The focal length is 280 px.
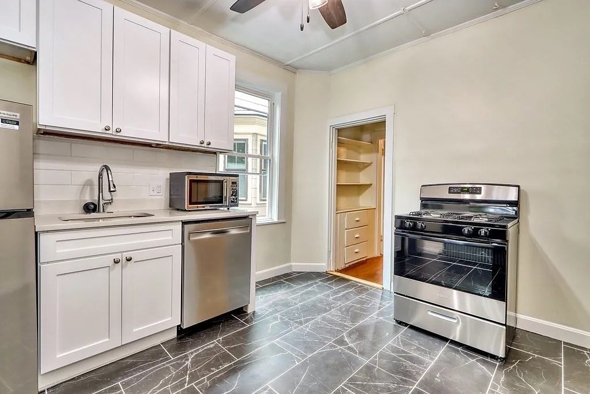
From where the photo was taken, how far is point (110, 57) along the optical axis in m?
1.99

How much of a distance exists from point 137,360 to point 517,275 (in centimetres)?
297

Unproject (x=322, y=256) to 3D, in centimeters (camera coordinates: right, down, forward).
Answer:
(37, 81, 382)

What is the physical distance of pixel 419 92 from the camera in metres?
2.94

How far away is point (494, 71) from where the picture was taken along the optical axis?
2471 millimetres

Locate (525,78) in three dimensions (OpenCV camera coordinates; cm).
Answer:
(190, -98, 232)

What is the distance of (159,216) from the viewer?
2.04 m

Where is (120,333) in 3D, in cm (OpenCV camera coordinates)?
(-111, 87, 180)

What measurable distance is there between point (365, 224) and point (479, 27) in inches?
107

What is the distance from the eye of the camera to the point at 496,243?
189 centimetres

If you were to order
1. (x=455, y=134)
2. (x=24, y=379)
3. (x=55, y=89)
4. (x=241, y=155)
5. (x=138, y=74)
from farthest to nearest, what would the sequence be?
(x=241, y=155) → (x=455, y=134) → (x=138, y=74) → (x=55, y=89) → (x=24, y=379)

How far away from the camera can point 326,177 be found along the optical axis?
379 centimetres

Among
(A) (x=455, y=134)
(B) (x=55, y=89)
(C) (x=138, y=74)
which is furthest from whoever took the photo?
(A) (x=455, y=134)

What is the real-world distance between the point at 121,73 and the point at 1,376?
190 centimetres

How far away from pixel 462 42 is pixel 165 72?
268 centimetres

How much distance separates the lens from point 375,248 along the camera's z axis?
183 inches

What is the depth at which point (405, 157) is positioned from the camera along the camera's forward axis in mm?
3053

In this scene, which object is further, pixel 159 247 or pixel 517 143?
pixel 517 143

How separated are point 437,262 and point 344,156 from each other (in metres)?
2.34

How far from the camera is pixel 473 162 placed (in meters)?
2.59

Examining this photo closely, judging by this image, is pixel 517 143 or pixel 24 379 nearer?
pixel 24 379

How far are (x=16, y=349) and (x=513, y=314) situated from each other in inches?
123

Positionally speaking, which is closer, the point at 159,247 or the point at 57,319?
the point at 57,319
